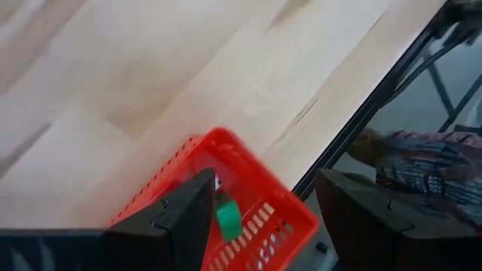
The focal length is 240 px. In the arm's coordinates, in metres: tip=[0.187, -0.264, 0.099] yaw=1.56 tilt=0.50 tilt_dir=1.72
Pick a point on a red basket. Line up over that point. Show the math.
Red basket: pixel (234, 139)
Spot straight below the gripper: (198, 134)
Offset right in the picture ≈ 0.001 m
Offset up in the picture ≈ 0.010 m (as if seen from straight overhead; perspective puts the point's pixel below the landing spot)
Picture right, in the arm's axes = (cos(yaw), sin(yaw)) = (cos(1.56), sin(1.56)) = (0.011, 1.000)
Picture up, in the arm's axes = (-sin(yaw), cos(yaw)) = (-1.000, 0.011)
Move = offset right × picture right + offset up × picture up = 0.001 × (0.011, 1.000) + 0.010 × (-1.000, 0.011) = (-0.010, 0.001) m
Goal = tip + move = (0.187, -0.264) + (-0.010, 0.001) = (0.177, -0.263) m
Length of the move = √((-0.010)² + 0.001²) = 0.010 m
Already lined up (within 0.02 m)? 0.010 < 0.02, so yes
